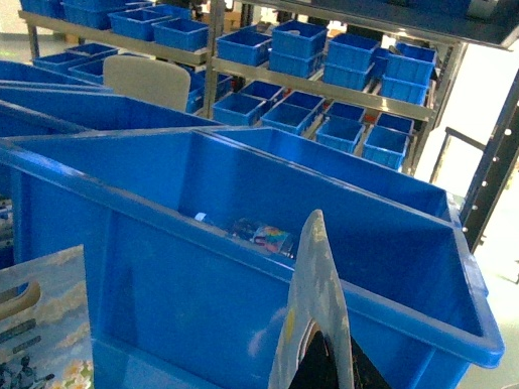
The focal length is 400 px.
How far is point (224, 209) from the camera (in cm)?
70.5
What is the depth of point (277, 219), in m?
0.683
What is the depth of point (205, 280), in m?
0.336
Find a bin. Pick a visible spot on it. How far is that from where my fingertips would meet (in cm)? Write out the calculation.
Where the fingertips would meet: at (332, 342), depth ≈ 10.1 cm
Bin: at (188, 292), depth ≈ 34.7 cm
Forward = object depth − fingertip depth = 34.7 − 10.1 = 24.6 cm
Right of the fingertips ≈ -10.2 cm
Down from the fingertips ≈ 1.3 cm
Distance = √(forward² + right² + down²) = √(24.6² + (-10.2)² + 1.3²) = 26.7 cm
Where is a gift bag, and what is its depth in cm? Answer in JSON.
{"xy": [29, 365], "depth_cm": 28.7}
